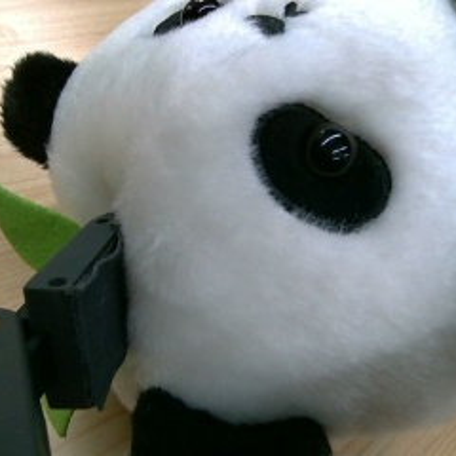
Prompt: To get to the glossy black eye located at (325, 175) in this view, which way must the green felt leaf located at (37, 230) slide, left or right?
Response: right

Prompt: If the robot picked up the glossy black eye and set it down at the green felt leaf, would the object move farther from the camera or closer to the camera?
Response: farther

Prompt: what move in the camera's directions, left/right, up/down and forward/back, gets the plush located at (314, 143) to where the glossy black eye located at (325, 175) is? (in inches)
Response: right by 0.1 in; down by 0.2 in; forward by 0.0 in

Prompt: The plush doesn't move. Which direction in the frame, up or down, does the green felt leaf have to travel to reach it?
Response: up

